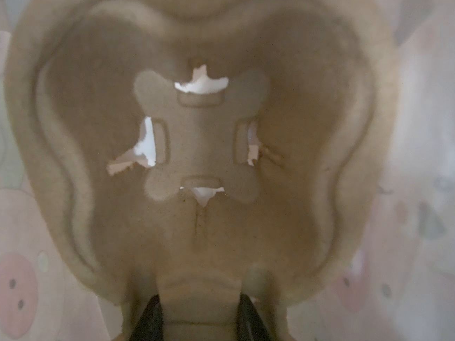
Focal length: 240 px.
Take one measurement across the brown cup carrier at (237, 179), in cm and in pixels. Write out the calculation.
True span ≈ 11.1 cm
Edges: (29, 179), (377, 179)
Span in pixels = 377 - 29 = 348 px
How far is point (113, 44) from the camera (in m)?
0.07
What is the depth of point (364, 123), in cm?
6.7
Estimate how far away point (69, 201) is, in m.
0.08
